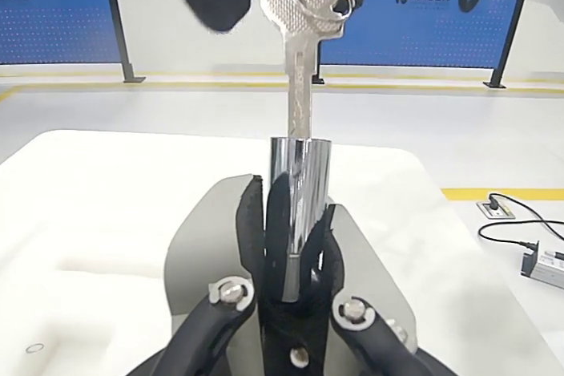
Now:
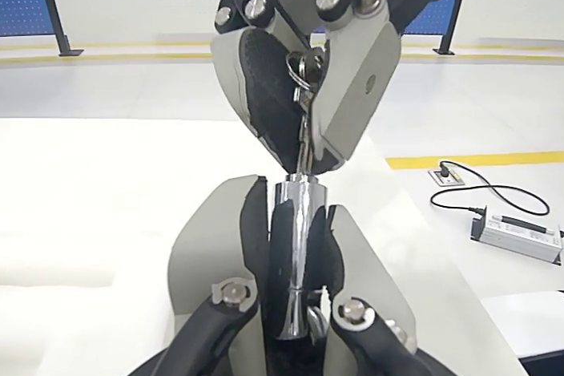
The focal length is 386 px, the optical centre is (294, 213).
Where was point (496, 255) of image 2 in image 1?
[549, 292]
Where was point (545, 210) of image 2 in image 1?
out of view
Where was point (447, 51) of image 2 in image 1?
[498, 85]
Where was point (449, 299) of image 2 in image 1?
[501, 319]
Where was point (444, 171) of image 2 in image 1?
[493, 204]
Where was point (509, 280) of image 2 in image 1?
[562, 320]
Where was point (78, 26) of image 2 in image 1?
[143, 55]
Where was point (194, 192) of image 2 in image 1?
hidden
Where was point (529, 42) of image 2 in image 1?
out of view
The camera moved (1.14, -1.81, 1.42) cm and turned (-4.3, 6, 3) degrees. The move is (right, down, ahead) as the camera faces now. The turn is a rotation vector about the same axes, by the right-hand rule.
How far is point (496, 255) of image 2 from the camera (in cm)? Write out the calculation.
Match in image 1: (549, 292)
Lens distortion: too large to triangulate
Depth by eye ≈ 126.1 cm
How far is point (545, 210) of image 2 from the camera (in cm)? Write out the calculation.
Match in image 1: out of view, so can't triangulate
Depth by eye ≈ 146.7 cm
